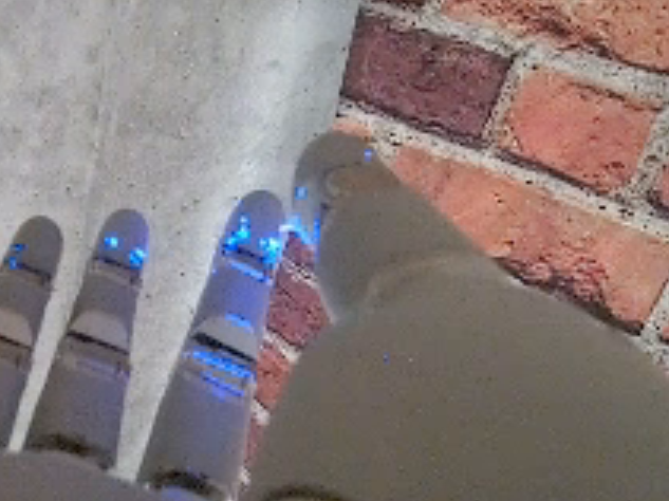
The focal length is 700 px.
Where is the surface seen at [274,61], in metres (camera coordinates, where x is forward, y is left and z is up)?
(0.646, 0.058, 0.155)

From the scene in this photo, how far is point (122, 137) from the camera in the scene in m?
0.53

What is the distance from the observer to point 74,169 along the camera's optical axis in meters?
0.50

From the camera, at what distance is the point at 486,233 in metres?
0.54

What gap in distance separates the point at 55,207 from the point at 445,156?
0.934ft

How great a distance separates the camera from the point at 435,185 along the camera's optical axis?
554mm

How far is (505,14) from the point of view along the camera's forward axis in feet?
1.71

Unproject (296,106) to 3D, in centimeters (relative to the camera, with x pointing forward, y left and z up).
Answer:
(69.8, 4.2, 12.7)

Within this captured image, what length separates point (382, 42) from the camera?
1.840 ft

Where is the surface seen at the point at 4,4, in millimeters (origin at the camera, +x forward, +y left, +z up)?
(408, 203, 143)

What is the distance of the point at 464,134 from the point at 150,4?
237 mm

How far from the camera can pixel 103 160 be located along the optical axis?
520 millimetres

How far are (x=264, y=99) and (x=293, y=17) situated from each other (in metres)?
0.07

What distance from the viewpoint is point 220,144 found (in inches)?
24.71

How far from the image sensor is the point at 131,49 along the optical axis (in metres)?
0.51
